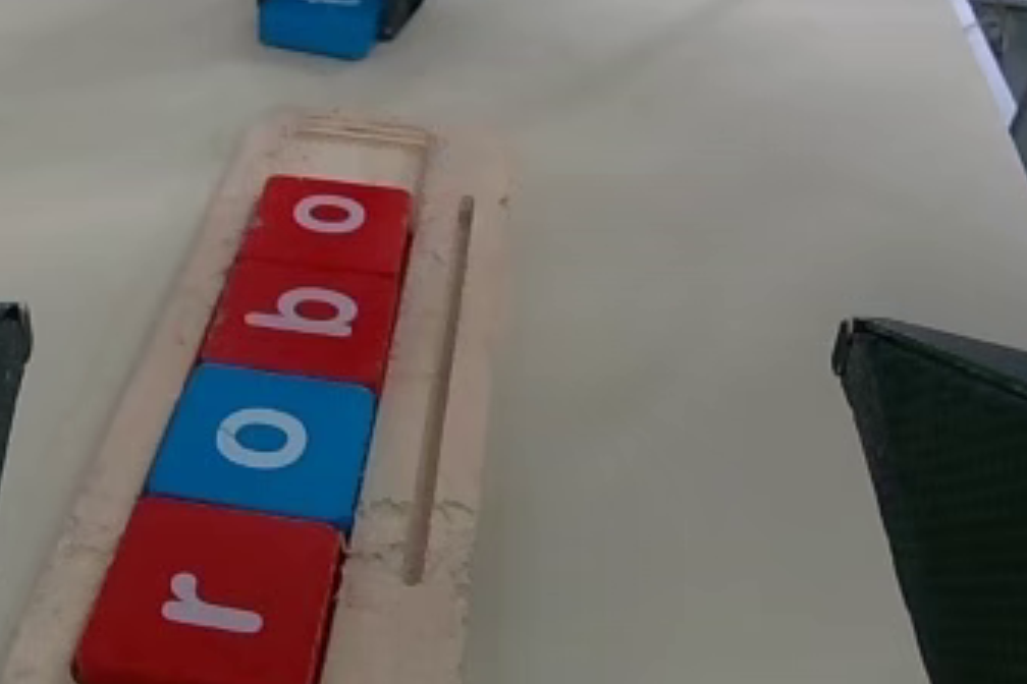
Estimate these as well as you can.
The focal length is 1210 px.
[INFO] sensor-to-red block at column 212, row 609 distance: 7 inches
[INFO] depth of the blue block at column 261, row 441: 8 inches
